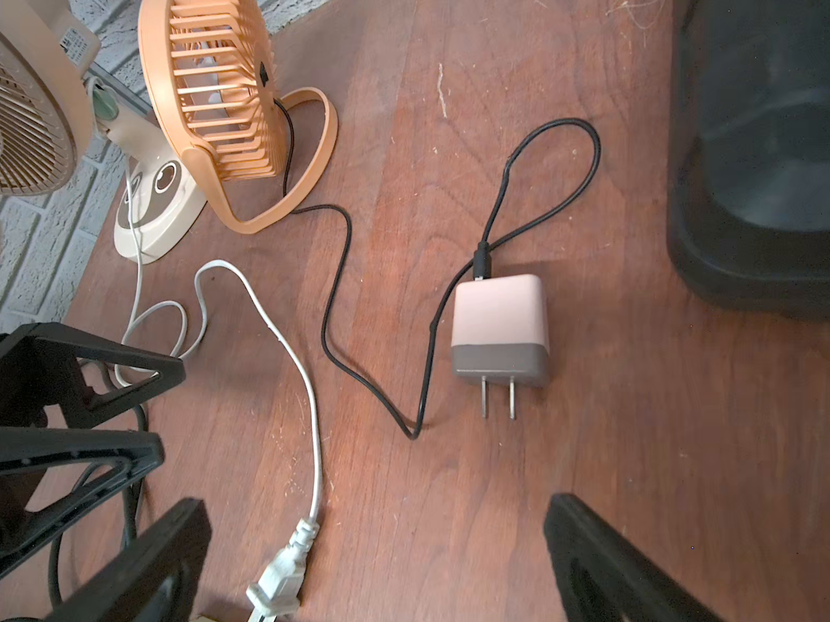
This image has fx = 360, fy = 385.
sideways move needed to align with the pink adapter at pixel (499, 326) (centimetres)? Right 5.2cm
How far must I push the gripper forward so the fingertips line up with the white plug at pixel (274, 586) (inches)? 1.9in
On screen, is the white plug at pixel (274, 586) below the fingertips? Yes
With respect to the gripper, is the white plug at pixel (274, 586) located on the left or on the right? Left
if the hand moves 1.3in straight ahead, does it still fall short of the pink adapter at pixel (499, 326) Yes
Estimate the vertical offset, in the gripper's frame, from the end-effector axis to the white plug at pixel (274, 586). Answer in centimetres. Down 12.0cm
